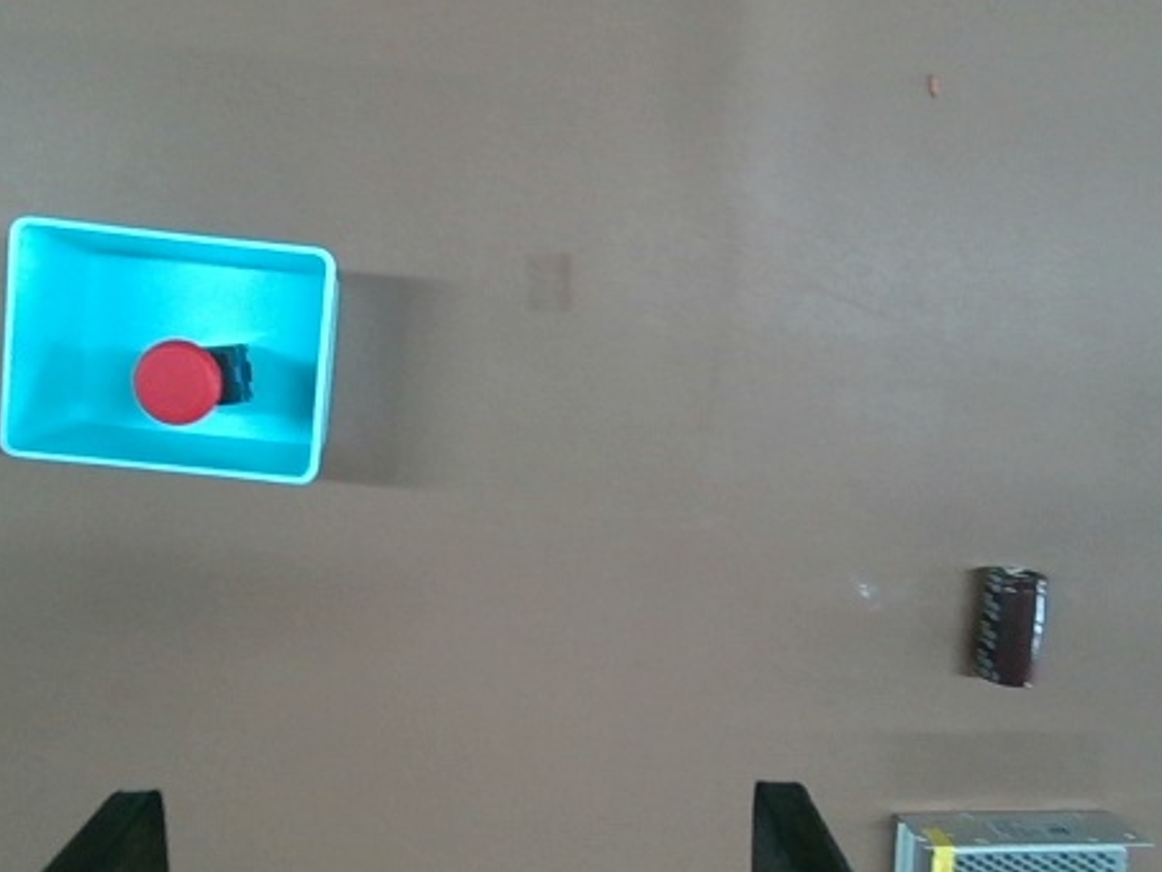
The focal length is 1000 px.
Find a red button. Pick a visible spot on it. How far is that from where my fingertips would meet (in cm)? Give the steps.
Where the fingertips would meet: pixel (466, 810), depth ≈ 16.4 cm
Red button: pixel (175, 378), depth ≈ 44.4 cm
Forward = object depth - fingertip depth = 44.4 - 16.4 = 28.0 cm
Right of the fingertips ≈ -14.7 cm
Down from the fingertips ≈ -8.7 cm
Distance = √(forward² + right² + down²) = √(28.0² + (-14.7)² + (-8.7)²) = 32.8 cm
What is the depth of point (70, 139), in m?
0.506
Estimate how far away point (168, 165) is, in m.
0.510
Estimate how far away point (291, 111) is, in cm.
51.1
